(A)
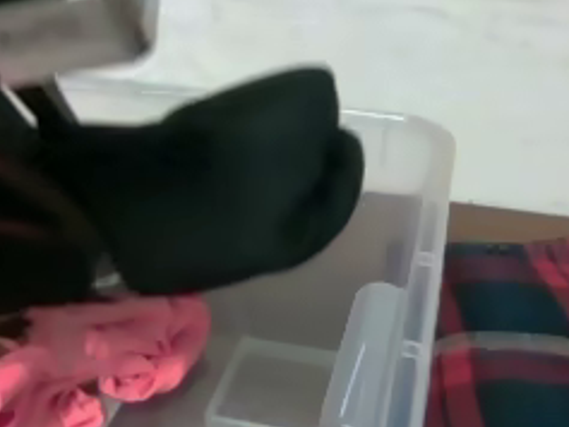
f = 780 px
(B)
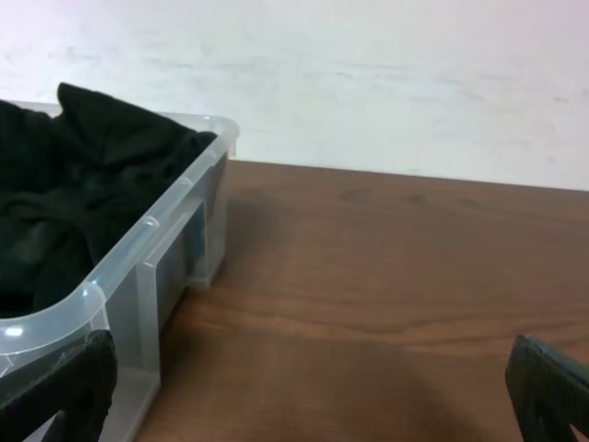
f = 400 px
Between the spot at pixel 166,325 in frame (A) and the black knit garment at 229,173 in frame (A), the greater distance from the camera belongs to the spot at pixel 166,325 in frame (A).
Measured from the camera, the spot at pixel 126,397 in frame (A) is 35 cm away.
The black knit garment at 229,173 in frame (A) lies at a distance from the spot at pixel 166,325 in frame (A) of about 14 cm.
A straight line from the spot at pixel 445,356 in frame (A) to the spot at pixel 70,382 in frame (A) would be 16 cm long.
